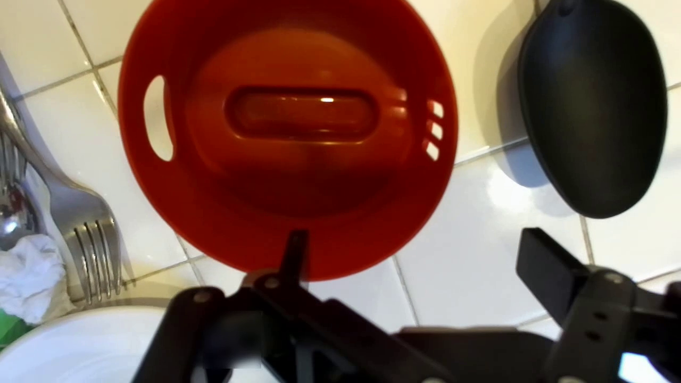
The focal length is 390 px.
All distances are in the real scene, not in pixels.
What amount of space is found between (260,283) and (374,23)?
0.136m

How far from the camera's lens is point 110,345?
8.53 inches

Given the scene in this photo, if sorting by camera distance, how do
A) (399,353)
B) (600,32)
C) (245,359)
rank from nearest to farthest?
(399,353) → (245,359) → (600,32)

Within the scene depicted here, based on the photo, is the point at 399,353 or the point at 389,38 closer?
the point at 399,353

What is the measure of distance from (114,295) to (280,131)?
13.7 cm

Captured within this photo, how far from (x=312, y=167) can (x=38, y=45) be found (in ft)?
0.490

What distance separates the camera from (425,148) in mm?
203

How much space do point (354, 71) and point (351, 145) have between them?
3.8 centimetres

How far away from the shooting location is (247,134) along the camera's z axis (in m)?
0.207

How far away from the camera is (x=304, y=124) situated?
207 millimetres

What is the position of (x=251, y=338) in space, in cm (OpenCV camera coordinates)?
(-2.7, 4.2, 11.5)

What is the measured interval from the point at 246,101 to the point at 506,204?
15.6 cm

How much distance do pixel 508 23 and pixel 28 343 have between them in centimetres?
30.2

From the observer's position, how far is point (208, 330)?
95 millimetres

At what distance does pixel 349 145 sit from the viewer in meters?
0.210

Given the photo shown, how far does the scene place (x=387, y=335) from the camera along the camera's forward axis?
8.7 cm

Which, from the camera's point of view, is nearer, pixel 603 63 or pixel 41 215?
pixel 603 63

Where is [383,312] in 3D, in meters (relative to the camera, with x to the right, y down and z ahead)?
(0.025, 0.072, 0.238)

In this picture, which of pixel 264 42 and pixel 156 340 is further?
pixel 264 42

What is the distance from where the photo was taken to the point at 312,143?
0.209m

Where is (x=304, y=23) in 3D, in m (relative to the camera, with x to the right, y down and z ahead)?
(-0.019, -0.085, 0.194)

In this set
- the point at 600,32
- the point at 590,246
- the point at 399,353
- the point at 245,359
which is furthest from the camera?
the point at 590,246

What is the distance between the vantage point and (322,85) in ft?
0.662
